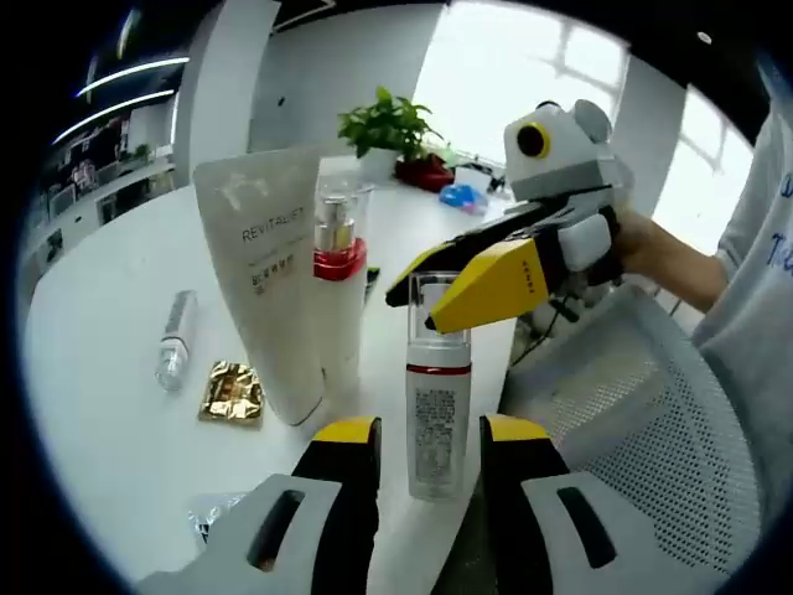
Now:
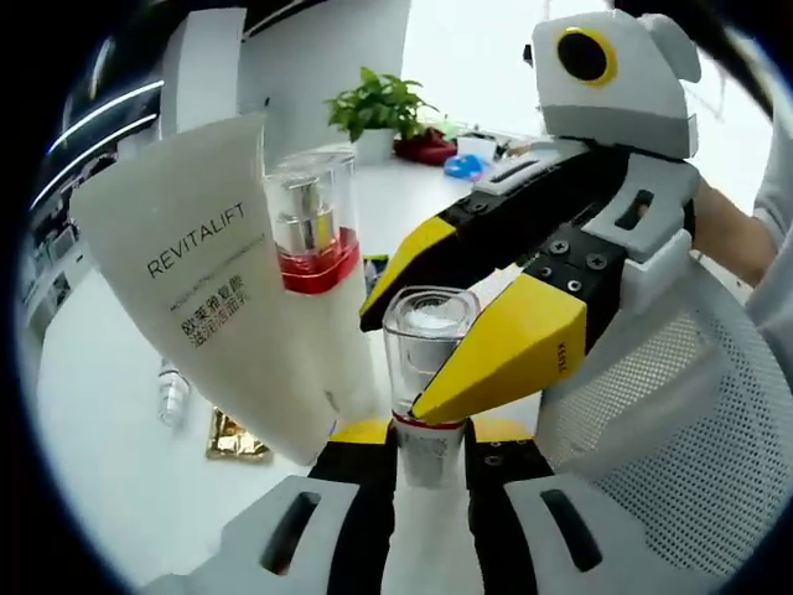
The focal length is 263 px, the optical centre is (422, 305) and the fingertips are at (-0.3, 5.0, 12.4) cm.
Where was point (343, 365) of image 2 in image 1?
[339, 346]
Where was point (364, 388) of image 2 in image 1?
[350, 372]
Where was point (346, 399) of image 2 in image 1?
[334, 379]
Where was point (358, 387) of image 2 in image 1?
[346, 370]
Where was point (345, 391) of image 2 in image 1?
[335, 371]
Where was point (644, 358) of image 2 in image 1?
[600, 377]
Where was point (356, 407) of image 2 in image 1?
[341, 388]
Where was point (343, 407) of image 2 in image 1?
[331, 386]
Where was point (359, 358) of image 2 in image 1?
[351, 344]
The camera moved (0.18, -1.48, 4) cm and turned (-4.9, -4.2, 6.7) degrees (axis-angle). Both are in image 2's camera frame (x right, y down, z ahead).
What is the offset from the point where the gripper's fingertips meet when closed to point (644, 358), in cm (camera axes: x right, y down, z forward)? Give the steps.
Same point in image 1: (600, 377)
Lens distortion: too large to triangulate
Estimated depth ≈ 14.0 cm
Right of the camera ≈ 16.5 cm
Down from the camera ≈ 3.9 cm
Offset = (right, down, depth) - fingertips = (16.5, 3.9, 14.0) - (-0.3, 5.0, 12.4) = (16.8, -1.1, 1.6) cm
Between the fingers? no
